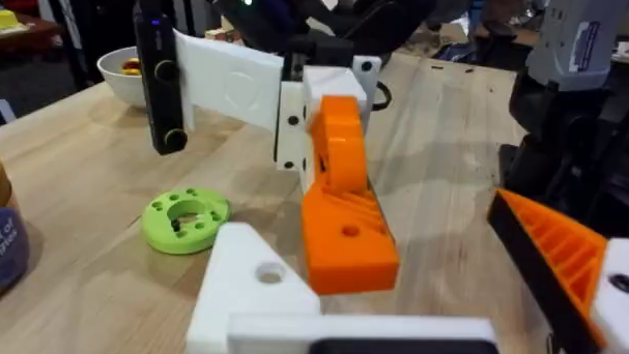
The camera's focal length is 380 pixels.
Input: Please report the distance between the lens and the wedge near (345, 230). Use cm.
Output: The camera is 16.5 centimeters from the wedge near (345, 230).
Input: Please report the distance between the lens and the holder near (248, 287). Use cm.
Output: The camera is 12.5 centimeters from the holder near (248, 287).
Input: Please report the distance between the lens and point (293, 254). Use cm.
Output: The camera is 37.9 centimeters from point (293, 254).
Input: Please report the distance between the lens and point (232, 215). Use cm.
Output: The camera is 42.1 centimeters from point (232, 215).
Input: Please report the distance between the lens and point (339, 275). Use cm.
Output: The camera is 14.9 centimeters from point (339, 275).
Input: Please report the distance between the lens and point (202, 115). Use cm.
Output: The camera is 61.6 centimeters from point (202, 115).
